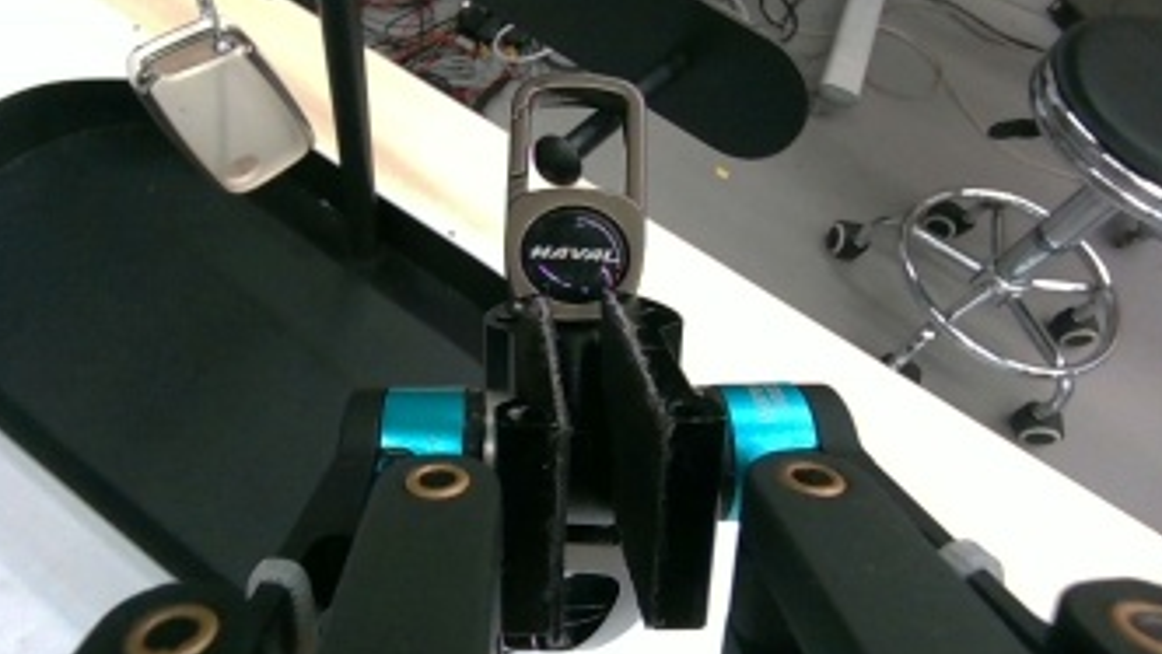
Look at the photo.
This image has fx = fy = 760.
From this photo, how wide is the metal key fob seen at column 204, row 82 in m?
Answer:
0.036 meters.
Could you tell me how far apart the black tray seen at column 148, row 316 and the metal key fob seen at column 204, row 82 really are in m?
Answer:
0.111 meters.
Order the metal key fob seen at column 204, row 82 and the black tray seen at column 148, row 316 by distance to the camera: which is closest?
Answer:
The metal key fob.
